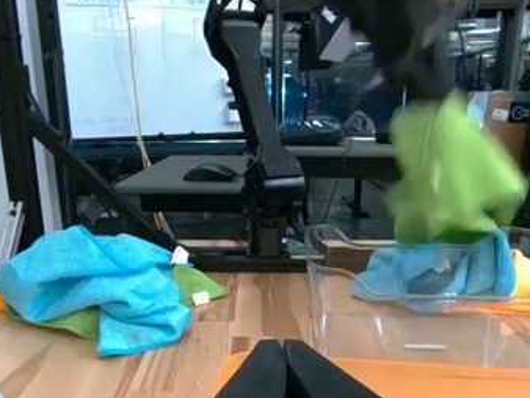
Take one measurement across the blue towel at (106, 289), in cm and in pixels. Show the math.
Physical span ≈ 19.4 cm
Edges: (23, 251), (185, 326)
Apparent span = √((185 − 23)² + (326 − 251)²) = 179 px
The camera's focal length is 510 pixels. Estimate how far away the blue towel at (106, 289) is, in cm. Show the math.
Distance = focal length × physical span / apparent span = 510 × 19.4 / 179 = 55.3 cm
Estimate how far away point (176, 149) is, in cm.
323.1
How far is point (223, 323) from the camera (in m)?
0.60
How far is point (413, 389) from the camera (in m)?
0.46
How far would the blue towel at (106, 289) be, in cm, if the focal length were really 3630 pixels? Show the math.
Distance = focal length × physical span / apparent span = 3630 × 19.4 / 179 = 393.4 cm
